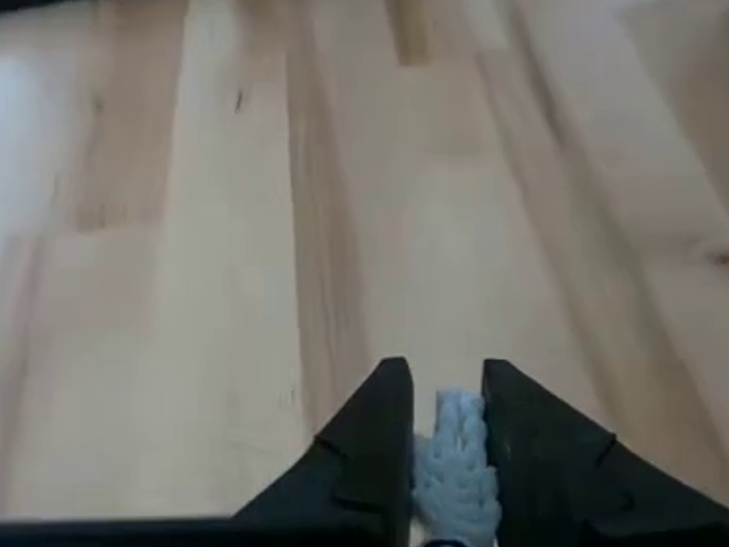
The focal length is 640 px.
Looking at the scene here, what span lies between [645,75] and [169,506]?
20.5 centimetres

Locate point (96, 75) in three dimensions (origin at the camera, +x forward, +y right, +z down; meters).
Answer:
(0.268, -0.111, -0.083)

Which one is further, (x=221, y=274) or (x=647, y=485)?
(x=221, y=274)

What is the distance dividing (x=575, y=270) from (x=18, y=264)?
177 mm

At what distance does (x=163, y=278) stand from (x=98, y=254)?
1.05 inches

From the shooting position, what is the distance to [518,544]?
8.1 cm

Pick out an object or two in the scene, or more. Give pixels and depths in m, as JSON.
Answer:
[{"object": "small pale grey-beige skeleton trinket", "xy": [448, 506], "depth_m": 0.085}]

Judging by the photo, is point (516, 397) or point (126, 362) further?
point (126, 362)

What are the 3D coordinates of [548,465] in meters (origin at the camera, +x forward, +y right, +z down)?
(0.069, 0.020, 0.021)

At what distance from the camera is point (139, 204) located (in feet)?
0.722

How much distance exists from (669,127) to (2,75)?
26.9cm

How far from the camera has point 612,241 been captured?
181 mm

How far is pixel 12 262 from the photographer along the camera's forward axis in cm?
21.3

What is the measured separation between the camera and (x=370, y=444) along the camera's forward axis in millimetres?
74

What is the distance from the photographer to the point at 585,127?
209mm

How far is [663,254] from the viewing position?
176 mm

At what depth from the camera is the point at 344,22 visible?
26.4 cm

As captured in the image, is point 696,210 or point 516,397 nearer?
point 516,397
